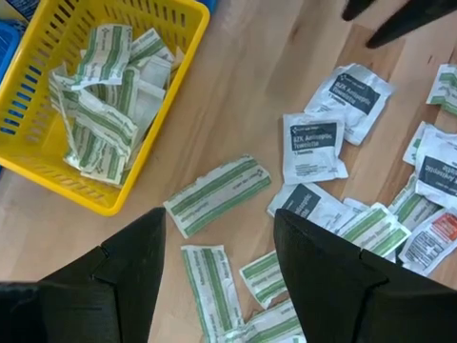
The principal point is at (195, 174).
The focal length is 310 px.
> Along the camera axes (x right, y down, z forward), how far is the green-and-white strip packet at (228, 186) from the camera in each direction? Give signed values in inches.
(1.0, 0.4, 9.7)
